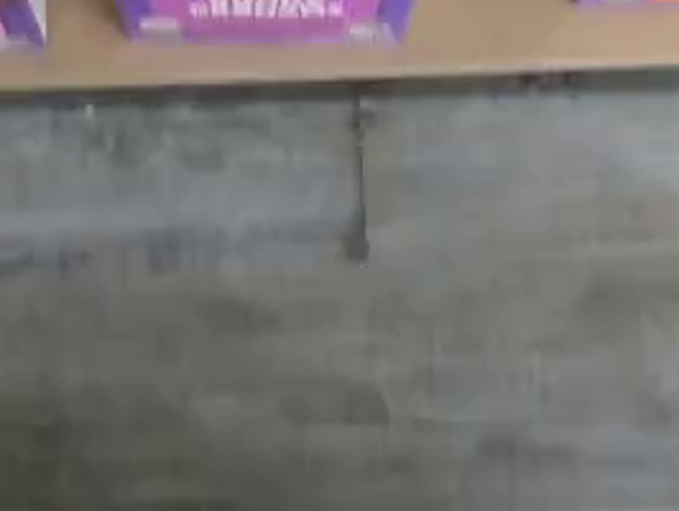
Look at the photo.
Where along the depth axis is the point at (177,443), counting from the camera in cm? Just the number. 81.9
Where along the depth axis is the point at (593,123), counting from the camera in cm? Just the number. 86.5
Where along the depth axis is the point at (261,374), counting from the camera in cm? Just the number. 82.9
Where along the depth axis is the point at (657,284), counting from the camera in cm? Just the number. 85.0
